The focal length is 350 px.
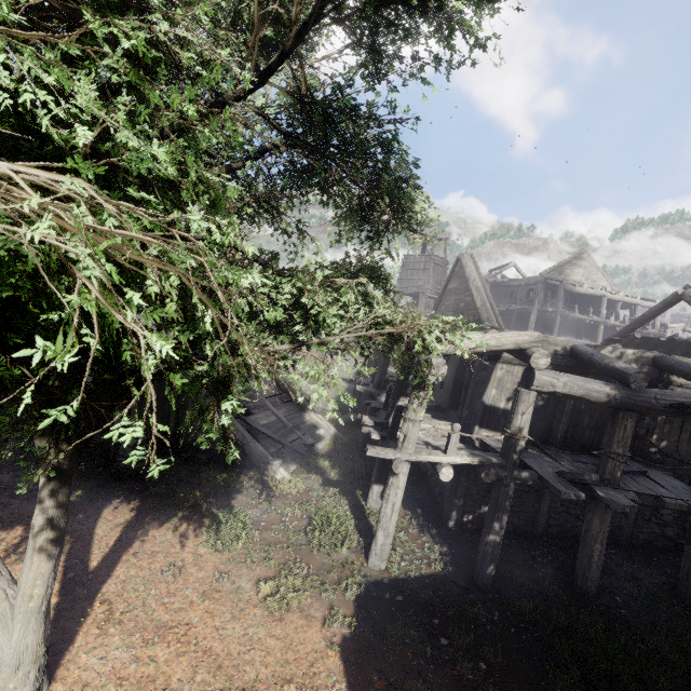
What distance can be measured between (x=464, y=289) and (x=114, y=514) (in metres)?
13.1

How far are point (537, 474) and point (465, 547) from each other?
3.03 metres

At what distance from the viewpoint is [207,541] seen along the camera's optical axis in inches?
326

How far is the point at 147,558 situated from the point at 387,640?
5398mm

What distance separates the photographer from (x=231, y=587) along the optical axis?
281 inches

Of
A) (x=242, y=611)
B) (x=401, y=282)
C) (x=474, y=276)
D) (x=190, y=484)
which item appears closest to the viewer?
(x=242, y=611)

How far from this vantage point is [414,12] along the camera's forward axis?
3.47 metres

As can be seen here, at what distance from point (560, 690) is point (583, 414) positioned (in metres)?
6.48

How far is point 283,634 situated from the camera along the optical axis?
20.4 feet

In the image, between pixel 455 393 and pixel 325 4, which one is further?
pixel 455 393

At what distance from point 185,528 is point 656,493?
36.4 ft

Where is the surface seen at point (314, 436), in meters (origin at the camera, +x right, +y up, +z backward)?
(-1.38, -4.10, -15.51)

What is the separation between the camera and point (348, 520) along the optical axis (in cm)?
982

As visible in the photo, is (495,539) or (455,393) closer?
(495,539)

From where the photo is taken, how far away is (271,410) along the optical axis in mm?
15078

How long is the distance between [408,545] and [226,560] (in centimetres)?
450

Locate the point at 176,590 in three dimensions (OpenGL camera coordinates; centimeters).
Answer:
(-339, -491, -694)

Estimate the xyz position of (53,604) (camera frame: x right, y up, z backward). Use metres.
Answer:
(-5.38, -4.77, -6.37)

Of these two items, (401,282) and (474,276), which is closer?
(474,276)

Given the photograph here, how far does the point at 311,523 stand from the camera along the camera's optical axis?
9523mm

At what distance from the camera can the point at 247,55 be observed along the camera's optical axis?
3.36 m

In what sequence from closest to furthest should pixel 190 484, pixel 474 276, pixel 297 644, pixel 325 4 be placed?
pixel 325 4 < pixel 297 644 < pixel 190 484 < pixel 474 276

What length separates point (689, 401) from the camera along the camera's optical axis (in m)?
7.57
